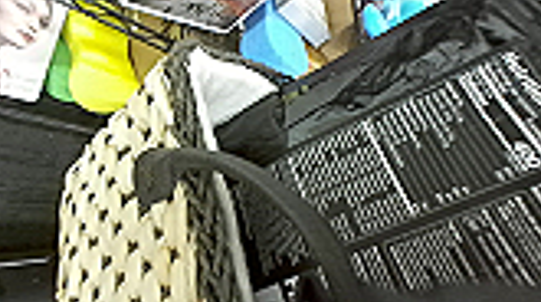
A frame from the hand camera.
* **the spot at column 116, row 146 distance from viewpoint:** 0.193 meters
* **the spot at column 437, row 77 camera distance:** 0.195 meters
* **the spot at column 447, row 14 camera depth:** 0.204 meters
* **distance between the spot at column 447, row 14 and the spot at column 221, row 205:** 0.199 meters
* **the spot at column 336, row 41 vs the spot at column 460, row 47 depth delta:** 0.790 meters
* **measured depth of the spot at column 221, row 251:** 0.134 meters
